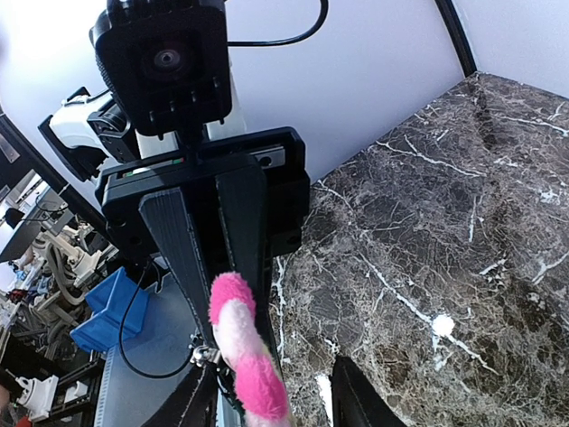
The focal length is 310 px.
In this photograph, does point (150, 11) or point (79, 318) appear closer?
point (150, 11)

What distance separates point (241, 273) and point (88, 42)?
661 millimetres

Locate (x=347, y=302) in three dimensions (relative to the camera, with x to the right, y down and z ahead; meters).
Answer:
(0.091, 0.129, 0.429)

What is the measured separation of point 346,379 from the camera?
0.253 ft

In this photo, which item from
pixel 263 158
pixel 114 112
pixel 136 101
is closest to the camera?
pixel 136 101

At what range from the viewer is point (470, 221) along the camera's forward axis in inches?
15.51

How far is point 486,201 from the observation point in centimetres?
39.5

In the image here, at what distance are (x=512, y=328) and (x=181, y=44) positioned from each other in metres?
0.382

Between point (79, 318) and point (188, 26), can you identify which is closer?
point (188, 26)

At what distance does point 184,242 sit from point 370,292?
0.362 m

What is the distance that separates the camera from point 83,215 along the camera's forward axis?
66.0 centimetres

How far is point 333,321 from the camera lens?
419 mm

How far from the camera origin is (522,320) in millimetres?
261

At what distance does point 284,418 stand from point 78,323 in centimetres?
275.5

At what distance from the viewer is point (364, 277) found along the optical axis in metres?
0.443

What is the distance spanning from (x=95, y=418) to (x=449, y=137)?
3.286 ft

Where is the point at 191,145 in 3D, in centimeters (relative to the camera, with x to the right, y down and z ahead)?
(-4.2, -3.1, 13.3)

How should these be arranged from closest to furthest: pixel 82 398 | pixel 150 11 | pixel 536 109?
pixel 150 11
pixel 536 109
pixel 82 398

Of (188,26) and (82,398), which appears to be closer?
(188,26)

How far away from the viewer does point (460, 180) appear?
45.4 centimetres

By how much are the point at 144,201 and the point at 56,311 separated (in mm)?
2684

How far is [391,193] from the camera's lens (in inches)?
21.00

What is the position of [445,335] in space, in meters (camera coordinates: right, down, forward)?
(0.190, 0.142, 0.310)
